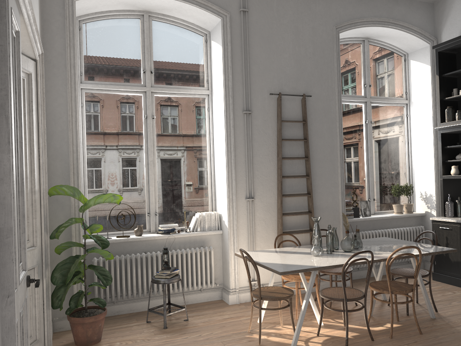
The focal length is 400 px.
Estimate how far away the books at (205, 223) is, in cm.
546.0
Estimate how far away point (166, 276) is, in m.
4.684
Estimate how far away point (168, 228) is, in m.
5.246
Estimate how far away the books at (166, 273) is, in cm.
470.8
